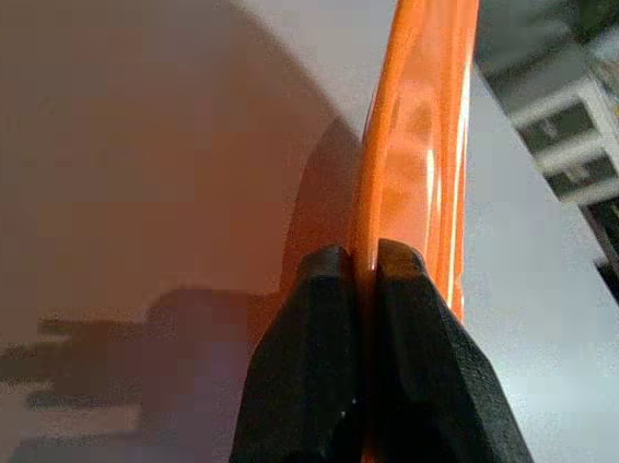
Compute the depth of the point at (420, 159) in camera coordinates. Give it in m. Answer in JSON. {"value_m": 0.186}
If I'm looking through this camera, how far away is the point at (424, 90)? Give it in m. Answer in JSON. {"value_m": 0.181}
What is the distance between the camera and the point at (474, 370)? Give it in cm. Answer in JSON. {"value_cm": 6.5}
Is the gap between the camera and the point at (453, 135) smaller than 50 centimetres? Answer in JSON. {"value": true}
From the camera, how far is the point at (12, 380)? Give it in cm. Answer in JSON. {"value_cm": 9.9}
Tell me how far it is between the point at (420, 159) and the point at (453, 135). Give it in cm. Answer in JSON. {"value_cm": 3.1}
